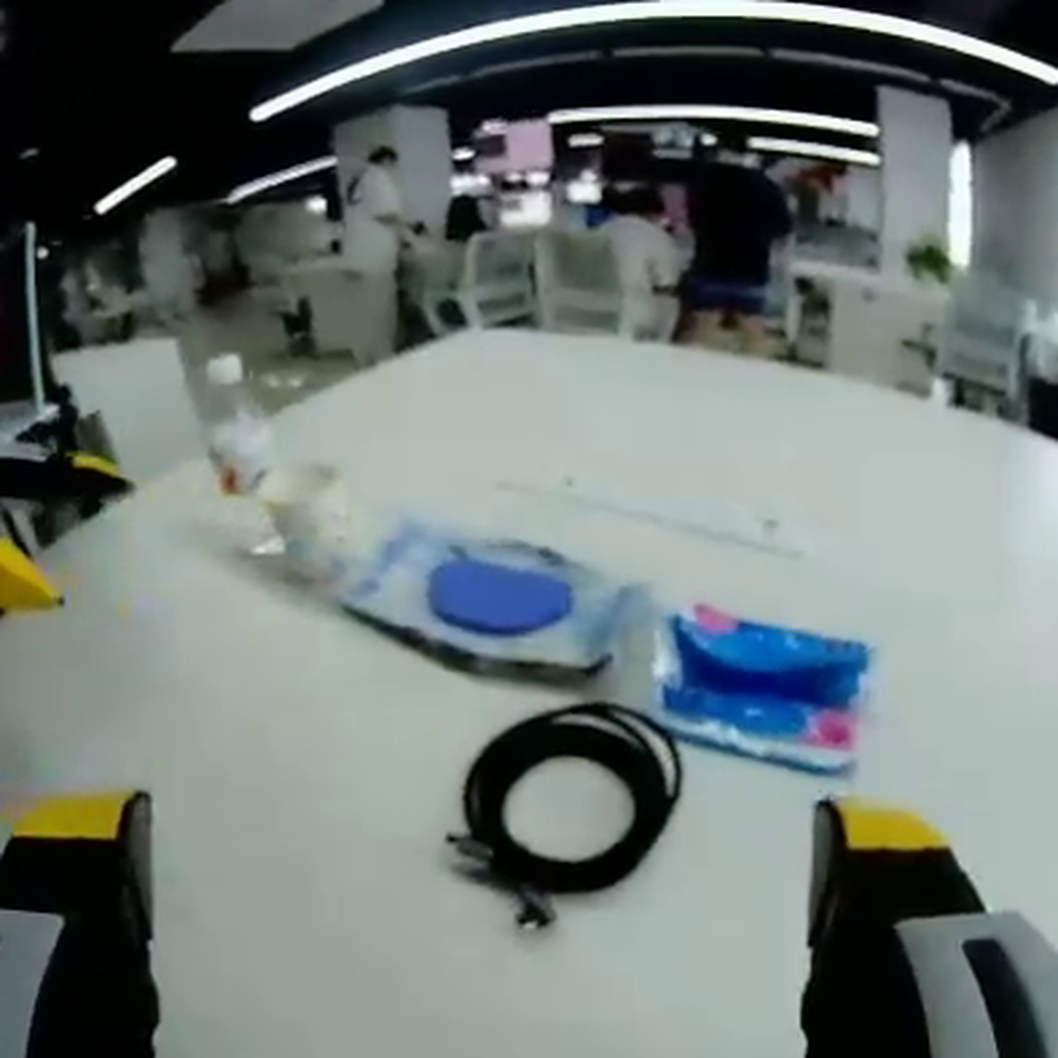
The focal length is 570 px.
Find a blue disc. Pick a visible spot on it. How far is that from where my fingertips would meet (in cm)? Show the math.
Where the fingertips would meet: pixel (516, 785), depth ≈ 12.8 cm
Blue disc: pixel (487, 597), depth ≈ 39.5 cm
Forward = object depth − fingertip depth = 39.5 − 12.8 = 26.7 cm
Right of the fingertips ≈ 0.1 cm
Down from the fingertips ≈ -2.4 cm
Total distance = √(forward² + right² + down²) = √(26.7² + 0.1² + (-2.4)²) = 26.8 cm
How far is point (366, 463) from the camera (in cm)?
63.7
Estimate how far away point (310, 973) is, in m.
0.199
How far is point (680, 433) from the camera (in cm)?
63.0
